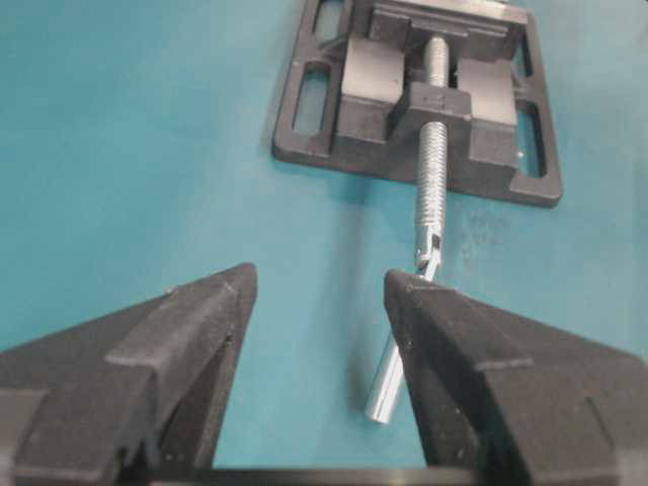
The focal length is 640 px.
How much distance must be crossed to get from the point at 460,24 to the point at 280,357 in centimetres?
21.6

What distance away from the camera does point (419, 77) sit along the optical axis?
369 mm

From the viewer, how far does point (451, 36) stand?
1.191 feet

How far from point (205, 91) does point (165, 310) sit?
0.923 ft

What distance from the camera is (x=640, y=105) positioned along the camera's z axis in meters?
0.419

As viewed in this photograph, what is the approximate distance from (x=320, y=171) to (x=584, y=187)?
0.500 feet

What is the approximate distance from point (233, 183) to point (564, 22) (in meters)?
0.290

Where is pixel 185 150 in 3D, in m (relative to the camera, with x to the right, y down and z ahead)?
(-0.067, -0.047, 0.339)

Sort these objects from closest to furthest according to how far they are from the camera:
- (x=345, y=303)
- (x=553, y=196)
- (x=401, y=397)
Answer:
1. (x=401, y=397)
2. (x=345, y=303)
3. (x=553, y=196)

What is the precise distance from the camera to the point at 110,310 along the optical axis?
10.98 inches

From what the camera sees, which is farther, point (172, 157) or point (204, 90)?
point (204, 90)

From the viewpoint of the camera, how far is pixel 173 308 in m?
0.108

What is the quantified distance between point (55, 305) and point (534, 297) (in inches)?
8.77

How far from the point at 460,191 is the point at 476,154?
0.025 metres

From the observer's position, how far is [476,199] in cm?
34.9

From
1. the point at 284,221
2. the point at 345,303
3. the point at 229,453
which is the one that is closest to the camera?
the point at 229,453

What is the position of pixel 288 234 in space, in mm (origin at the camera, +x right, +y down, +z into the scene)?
(-12, -2, 317)

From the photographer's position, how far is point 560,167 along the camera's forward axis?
1.226ft

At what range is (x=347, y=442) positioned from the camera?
0.851 ft

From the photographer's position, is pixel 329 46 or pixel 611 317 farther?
pixel 329 46

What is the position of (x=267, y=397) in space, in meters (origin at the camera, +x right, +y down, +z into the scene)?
(-0.018, 0.065, 0.266)

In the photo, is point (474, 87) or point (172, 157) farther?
point (474, 87)

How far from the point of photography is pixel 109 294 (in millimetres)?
284
